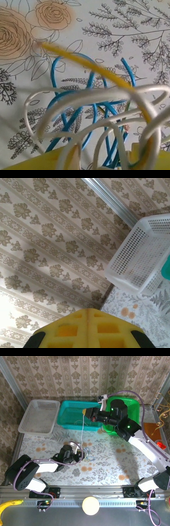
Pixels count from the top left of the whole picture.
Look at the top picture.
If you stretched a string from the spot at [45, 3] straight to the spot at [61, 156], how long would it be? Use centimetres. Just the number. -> 12.7
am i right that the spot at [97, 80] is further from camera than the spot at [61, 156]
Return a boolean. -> true
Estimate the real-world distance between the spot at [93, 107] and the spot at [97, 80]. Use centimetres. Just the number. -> 2.1
